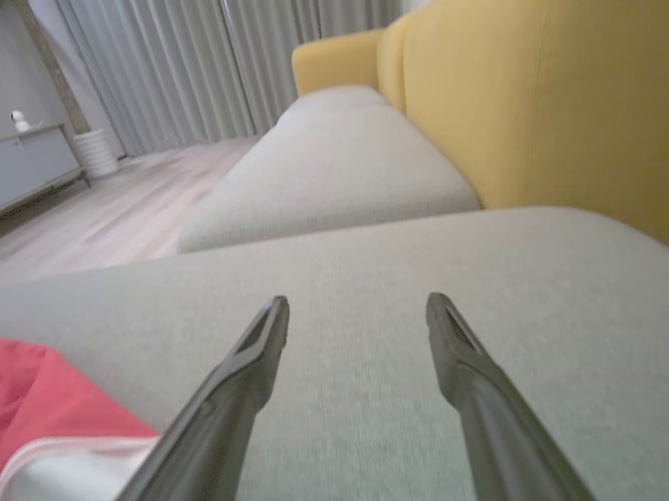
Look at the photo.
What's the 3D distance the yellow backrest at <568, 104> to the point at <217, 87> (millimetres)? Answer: 3626 millimetres
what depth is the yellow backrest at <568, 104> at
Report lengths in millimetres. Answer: 438 millimetres
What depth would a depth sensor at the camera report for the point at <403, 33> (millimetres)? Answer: 1410 millimetres
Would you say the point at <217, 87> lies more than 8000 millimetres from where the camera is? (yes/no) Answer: no
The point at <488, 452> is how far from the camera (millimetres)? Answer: 61 millimetres
